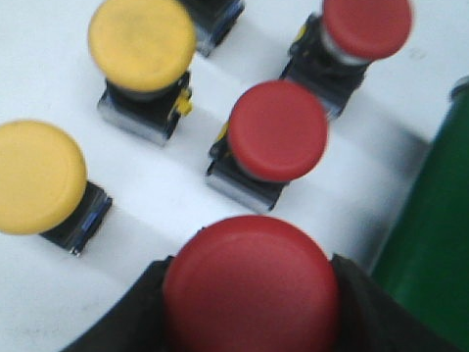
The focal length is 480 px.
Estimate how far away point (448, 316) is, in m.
0.178
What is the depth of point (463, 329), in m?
0.178
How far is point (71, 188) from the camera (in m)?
0.160
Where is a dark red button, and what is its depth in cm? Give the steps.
Location: (368, 14)
Opposite edges: (323, 14), (411, 14)
Span in pixels = 411 - 323 = 88 px
True span ≈ 3.6 cm
Depth = focal length × true span / span in pixels = 480 × 3.6 / 88 = 19.6 cm
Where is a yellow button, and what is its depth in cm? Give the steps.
Location: (24, 175)
Opposite edges: (24, 120), (24, 233)
Span in pixels = 233 - 120 = 113 px
True span ≈ 3.8 cm
Depth = focal length × true span / span in pixels = 480 × 3.8 / 113 = 16.1 cm
